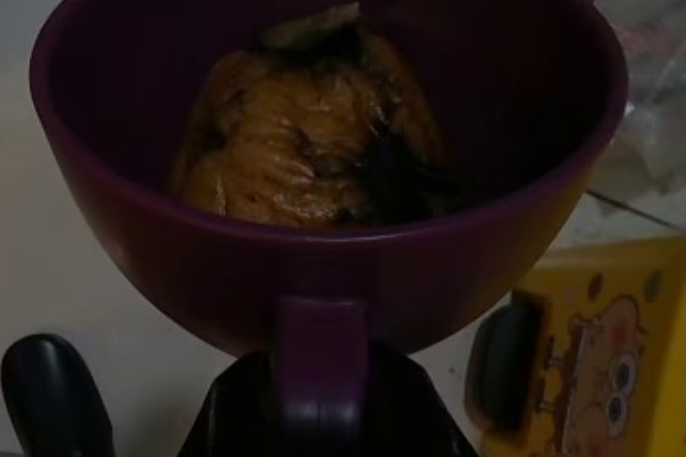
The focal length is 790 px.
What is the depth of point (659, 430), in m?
0.330
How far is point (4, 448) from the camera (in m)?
0.633
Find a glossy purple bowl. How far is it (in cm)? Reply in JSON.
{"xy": [516, 62], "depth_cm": 14.2}
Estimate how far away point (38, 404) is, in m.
0.618
